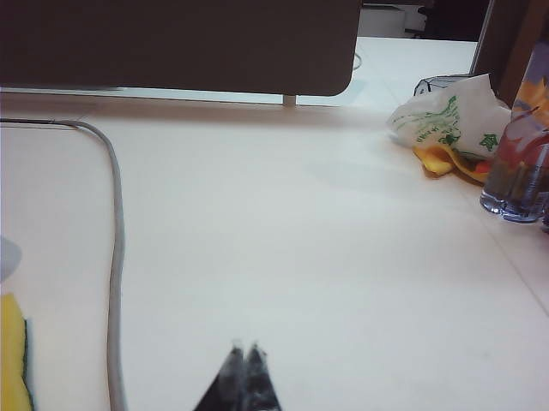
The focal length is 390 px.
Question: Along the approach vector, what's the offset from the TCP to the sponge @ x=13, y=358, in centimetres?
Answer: around 7.4 centimetres

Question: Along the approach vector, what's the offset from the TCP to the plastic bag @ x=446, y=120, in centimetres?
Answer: around 38.8 centimetres

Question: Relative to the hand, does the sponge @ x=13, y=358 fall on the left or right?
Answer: left

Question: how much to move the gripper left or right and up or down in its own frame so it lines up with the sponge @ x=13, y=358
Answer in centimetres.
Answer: left by 14.0 centimetres, down by 10.4 centimetres

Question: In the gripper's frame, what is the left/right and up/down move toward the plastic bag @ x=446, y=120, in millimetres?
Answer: right by 198 millimetres, down by 75 millimetres

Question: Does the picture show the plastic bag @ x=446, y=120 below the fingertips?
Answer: no

